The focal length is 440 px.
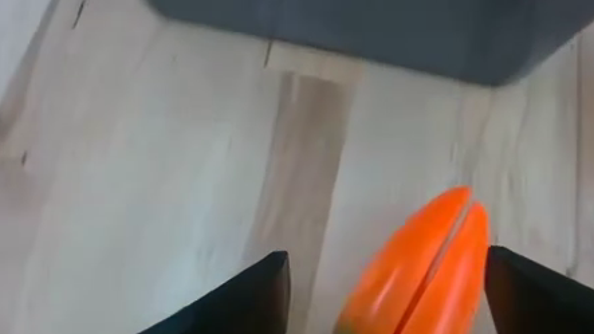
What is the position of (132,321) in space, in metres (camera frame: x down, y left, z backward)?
(0.053, 0.057, -0.154)

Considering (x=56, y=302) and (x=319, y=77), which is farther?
(x=319, y=77)

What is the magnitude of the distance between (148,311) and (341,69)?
0.122m

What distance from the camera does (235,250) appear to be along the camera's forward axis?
16.2 cm

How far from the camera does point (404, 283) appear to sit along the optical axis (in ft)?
0.410

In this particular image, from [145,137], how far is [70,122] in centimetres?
3.0

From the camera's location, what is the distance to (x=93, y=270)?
16.0cm

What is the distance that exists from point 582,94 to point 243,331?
0.622 feet

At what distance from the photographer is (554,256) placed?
0.526 ft

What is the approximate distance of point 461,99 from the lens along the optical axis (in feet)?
0.606

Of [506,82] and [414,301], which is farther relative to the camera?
[506,82]

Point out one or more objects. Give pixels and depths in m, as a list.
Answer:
- orange carrot (424, 266): 0.127 m

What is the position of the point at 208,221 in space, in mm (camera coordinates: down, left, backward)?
(21, 33, -166)

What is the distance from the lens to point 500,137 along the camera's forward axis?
0.586 feet

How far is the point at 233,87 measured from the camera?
7.32 inches

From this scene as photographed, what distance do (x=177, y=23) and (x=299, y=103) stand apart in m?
0.064

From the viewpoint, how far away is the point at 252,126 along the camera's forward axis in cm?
18.0

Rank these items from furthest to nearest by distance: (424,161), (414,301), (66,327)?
(424,161) → (66,327) → (414,301)
